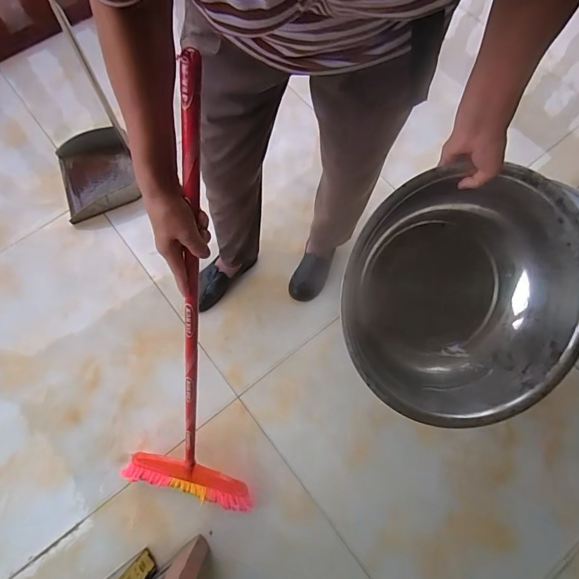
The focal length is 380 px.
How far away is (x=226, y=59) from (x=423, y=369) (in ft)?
1.92

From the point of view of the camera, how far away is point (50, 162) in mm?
1487

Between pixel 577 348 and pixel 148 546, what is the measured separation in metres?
0.98

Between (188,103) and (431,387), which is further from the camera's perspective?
(431,387)

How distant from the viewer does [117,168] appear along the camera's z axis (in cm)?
120.2

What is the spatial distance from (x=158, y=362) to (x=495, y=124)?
0.91 metres

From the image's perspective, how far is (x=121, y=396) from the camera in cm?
97.6

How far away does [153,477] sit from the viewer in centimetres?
87.8

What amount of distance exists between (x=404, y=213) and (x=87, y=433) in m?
0.92

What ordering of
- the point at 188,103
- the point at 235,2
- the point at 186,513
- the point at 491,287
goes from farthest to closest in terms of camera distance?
1. the point at 186,513
2. the point at 491,287
3. the point at 188,103
4. the point at 235,2

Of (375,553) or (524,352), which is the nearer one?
(524,352)

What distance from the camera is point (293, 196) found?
1171mm

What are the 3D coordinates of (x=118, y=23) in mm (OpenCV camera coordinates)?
(-168, -259, 358)

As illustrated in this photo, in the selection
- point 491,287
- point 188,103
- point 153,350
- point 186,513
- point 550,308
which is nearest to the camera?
point 188,103

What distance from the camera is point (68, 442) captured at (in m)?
0.93

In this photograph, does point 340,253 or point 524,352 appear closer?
point 524,352

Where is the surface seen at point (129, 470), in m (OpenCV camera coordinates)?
(-0.385, 0.434, 0.877)

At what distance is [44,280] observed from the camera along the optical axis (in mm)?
1067

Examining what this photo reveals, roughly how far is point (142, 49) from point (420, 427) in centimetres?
104.2

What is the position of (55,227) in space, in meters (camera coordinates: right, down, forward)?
(-0.735, -0.192, 1.133)

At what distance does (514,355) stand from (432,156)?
81.1 centimetres

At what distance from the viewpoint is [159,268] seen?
3.597ft

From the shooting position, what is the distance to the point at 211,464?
926 mm
